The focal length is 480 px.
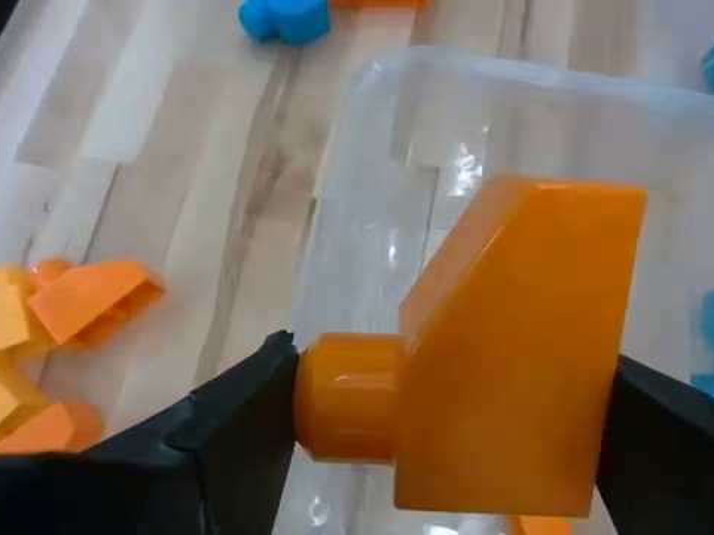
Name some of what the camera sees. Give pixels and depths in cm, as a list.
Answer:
- round stub [350, 397]: 9.1 cm

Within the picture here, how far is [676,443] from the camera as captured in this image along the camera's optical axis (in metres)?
0.065

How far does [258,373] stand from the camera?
0.276ft

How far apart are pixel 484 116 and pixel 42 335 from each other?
1.104ft

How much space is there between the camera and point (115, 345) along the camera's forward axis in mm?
325

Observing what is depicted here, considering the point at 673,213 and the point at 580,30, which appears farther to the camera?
the point at 580,30

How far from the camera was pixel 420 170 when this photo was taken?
356 mm

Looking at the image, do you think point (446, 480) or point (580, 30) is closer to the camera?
point (446, 480)

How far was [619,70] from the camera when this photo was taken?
0.377 meters

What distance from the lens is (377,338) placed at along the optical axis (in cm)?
9.9

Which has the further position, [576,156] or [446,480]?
[576,156]

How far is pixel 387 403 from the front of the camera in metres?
0.090

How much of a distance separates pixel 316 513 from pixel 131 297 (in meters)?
0.177

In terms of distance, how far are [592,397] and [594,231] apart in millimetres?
30

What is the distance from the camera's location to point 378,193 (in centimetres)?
35.1

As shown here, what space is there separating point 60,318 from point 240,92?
0.204m

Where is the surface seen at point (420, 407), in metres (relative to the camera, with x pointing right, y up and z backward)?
(0.012, -0.026, -0.088)

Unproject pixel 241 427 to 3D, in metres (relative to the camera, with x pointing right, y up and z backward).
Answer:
(-0.017, -0.023, -0.071)
